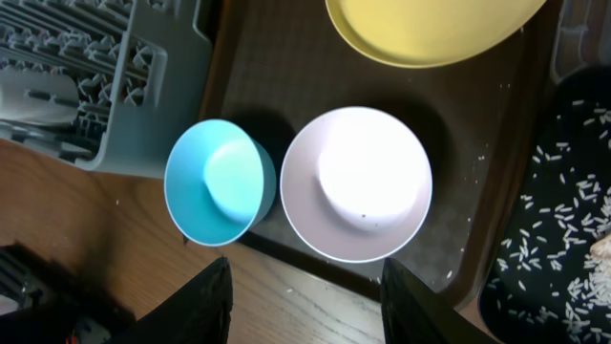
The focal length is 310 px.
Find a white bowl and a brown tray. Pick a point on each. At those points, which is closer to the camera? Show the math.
White bowl: pixel (357, 178), depth ~ 28.0 cm
Brown tray: pixel (289, 73), depth ~ 31.9 cm
Depths: 28.0 < 31.9
Closer: white bowl
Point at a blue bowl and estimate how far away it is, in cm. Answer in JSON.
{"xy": [220, 182], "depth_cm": 34.5}
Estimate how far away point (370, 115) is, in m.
0.242
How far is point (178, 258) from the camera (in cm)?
36.9
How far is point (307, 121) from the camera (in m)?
0.308
